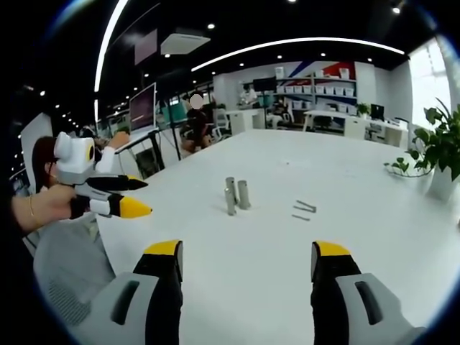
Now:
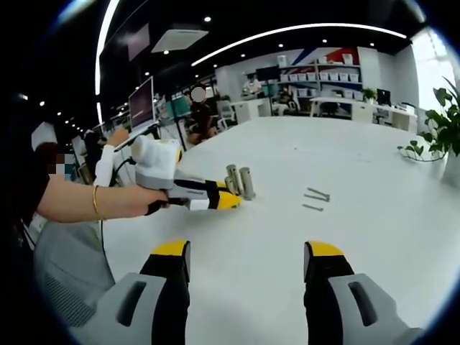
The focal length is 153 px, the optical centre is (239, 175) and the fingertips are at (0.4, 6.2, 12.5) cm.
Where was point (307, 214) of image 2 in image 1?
[296, 223]
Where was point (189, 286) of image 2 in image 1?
[182, 286]
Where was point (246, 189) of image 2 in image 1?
[243, 199]
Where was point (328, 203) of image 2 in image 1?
[314, 214]
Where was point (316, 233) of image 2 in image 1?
[303, 240]
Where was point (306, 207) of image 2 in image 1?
[295, 217]
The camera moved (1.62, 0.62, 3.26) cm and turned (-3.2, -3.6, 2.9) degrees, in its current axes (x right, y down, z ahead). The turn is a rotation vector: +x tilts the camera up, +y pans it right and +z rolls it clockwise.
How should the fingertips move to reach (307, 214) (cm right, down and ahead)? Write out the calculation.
Same point in image 1: (296, 223)
Lens distortion: small
Corrected for the turn = (296, 223) rotated by (3.2, 3.6, -2.9) degrees = (308, 212)
Disparity in y = 212 - 214 = -2 px, too small to triangulate
Depth by eye ≈ 23.9 cm
Right of the camera ≈ 11.8 cm
Down from the camera ≈ 6.6 cm
From the fingertips = (right, down, depth) - fingertips = (11.8, 6.6, 23.9) - (0.4, 6.2, 12.5) = (11.4, 0.4, 11.4) cm
Between the fingers? no
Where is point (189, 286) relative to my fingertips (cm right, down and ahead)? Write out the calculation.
Same point in image 1: (182, 286)
Lens distortion: too large to triangulate
Depth by eye ≈ 16.1 cm
Right of the camera ≈ -6.8 cm
Down from the camera ≈ 15.2 cm
From the fingertips = (right, down, depth) - fingertips = (-6.8, 15.2, 16.1) - (0.4, 6.2, 12.5) = (-7.2, 9.0, 3.6) cm
Between the fingers? no
